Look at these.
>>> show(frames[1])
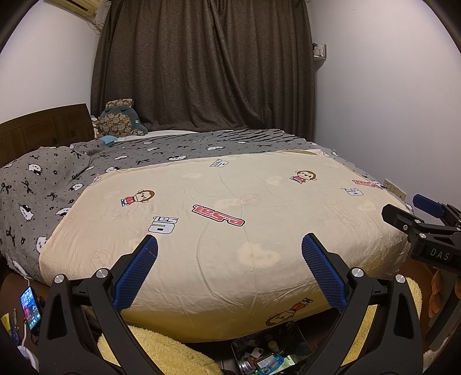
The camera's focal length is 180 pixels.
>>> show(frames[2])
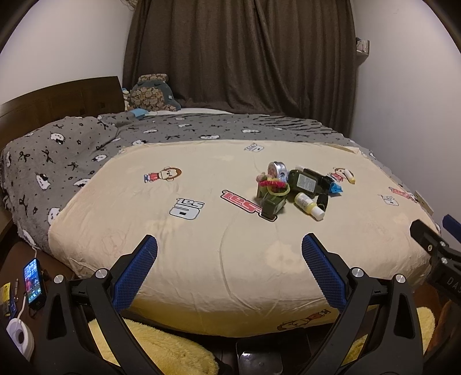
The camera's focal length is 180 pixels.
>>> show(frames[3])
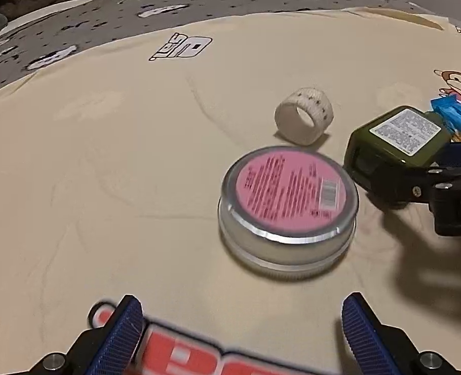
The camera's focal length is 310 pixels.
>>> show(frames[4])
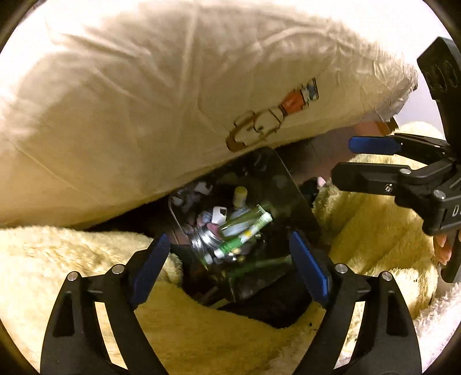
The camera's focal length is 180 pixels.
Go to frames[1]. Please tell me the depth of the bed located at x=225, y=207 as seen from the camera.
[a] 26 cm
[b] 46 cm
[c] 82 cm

b

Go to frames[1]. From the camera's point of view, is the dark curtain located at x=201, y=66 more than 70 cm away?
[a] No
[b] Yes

b

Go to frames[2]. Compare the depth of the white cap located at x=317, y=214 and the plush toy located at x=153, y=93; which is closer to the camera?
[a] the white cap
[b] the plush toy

a

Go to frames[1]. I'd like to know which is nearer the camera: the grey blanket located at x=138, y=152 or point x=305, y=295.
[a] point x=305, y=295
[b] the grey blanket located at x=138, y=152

a

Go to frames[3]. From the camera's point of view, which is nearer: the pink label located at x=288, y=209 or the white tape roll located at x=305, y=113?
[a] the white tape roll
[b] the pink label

b

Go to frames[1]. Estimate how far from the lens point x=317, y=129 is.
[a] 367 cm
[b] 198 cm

b

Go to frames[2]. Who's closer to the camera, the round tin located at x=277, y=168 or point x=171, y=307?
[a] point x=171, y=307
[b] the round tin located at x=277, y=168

a

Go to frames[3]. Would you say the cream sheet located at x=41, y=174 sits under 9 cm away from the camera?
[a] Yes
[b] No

b

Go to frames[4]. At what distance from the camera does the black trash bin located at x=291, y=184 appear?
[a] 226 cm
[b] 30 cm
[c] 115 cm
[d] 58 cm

b

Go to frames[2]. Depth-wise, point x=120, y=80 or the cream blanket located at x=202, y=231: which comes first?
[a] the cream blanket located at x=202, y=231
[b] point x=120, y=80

a

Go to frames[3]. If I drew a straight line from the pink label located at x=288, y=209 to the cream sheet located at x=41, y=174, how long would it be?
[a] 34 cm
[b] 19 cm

b

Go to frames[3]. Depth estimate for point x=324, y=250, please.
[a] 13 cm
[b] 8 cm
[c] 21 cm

a

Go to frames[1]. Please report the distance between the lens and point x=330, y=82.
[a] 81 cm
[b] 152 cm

b

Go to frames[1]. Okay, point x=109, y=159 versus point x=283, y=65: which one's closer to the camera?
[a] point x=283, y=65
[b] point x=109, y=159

b

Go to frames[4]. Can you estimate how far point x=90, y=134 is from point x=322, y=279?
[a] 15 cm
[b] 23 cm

a

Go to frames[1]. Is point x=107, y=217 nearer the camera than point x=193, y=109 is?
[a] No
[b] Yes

b

